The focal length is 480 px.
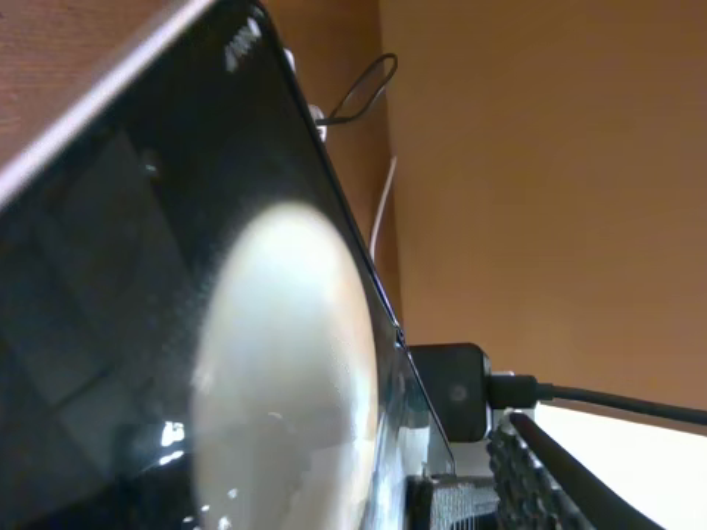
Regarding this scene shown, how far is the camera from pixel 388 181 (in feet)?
2.79

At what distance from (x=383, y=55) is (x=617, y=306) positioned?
0.59m

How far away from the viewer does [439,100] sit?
798 mm

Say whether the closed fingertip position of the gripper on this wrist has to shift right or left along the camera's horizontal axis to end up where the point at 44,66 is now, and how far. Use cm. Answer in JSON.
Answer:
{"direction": "left", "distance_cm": 19.4}

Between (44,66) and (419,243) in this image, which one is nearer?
(44,66)

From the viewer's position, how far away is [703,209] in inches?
26.44

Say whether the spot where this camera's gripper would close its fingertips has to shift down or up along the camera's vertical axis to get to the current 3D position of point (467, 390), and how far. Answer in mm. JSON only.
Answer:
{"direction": "down", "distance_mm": 21}

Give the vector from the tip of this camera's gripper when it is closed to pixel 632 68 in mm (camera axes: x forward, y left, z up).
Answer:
(557, -395, 319)

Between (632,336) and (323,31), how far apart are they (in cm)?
69.7

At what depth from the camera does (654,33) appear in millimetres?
626

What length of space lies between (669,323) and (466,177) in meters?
0.42

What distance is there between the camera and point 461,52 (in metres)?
0.76

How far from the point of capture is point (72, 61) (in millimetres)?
322

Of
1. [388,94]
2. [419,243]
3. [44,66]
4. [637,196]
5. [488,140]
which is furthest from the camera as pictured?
[419,243]

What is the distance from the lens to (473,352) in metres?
0.21

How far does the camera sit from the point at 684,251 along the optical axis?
704 mm

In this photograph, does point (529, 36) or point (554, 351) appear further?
point (554, 351)

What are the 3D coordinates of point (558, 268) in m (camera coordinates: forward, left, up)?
(0.807, -0.360, -0.006)

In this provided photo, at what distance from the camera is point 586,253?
0.77m

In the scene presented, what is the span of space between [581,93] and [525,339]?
449 mm

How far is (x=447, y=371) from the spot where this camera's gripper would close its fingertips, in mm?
122

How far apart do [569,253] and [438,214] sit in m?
0.24

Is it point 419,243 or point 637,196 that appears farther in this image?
point 419,243

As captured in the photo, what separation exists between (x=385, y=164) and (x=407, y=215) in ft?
0.36

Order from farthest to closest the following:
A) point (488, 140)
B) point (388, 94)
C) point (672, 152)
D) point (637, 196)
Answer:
point (388, 94) → point (488, 140) → point (637, 196) → point (672, 152)

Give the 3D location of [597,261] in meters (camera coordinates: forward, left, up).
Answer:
(0.772, -0.412, 0.006)

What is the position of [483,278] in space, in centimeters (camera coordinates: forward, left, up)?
(88.2, -24.6, -2.6)
